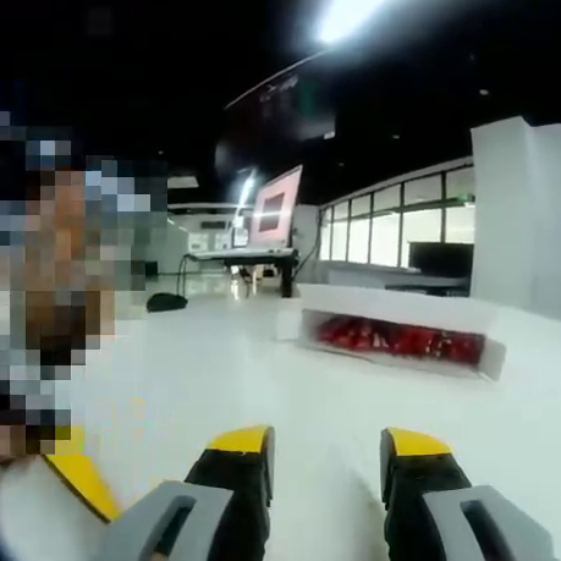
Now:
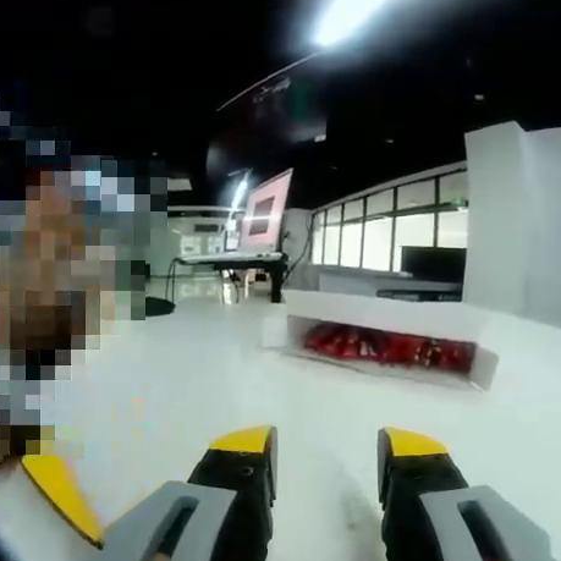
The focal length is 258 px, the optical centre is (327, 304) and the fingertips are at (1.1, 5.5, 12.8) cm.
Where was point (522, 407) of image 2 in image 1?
[530, 398]
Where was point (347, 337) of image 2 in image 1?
[360, 330]
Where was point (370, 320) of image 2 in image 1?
[382, 314]
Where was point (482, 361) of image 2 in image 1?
[491, 352]
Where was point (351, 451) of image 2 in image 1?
[356, 445]
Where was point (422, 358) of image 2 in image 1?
[433, 350]
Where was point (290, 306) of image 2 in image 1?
[304, 300]
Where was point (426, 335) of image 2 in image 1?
[437, 328]
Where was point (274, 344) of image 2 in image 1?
[288, 336]
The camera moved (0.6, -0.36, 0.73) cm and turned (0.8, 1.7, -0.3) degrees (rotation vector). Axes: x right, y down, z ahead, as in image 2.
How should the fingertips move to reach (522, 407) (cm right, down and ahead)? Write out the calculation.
Same point in image 1: (530, 398)
Lens distortion: too large to triangulate
Depth by eye ≈ 19.1 cm
Right of the camera ≈ 19.8 cm
Down from the camera ≈ 10.5 cm
From the fingertips = (right, down, depth) - fingertips = (19.8, 10.5, 19.1) - (1.1, 5.5, 12.8) = (18.7, 5.0, 6.3) cm
Between the fingers? no
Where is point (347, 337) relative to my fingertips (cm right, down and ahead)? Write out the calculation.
Same point in image 1: (360, 330)
Lens distortion: small
Corrected for the turn = (360, 330) rotated by (-0.8, -1.7, 0.3) degrees = (352, 334)
Parallax in x = 352 - 347 = 5 px, too small to triangulate
Depth by eye ≈ 33.7 cm
Right of the camera = (x - centre x) × depth / focal length = (347 - 327) × 33.7 / 258 = 2.6 cm
Down from the camera = (y - centre y) × depth / focal length = (337 - 304) × 33.7 / 258 = 4.3 cm
From the fingertips = (right, down, depth) - fingertips = (2.6, 4.3, 33.7) - (1.1, 5.5, 12.8) = (1.5, -1.2, 20.9) cm
Between the fingers? no
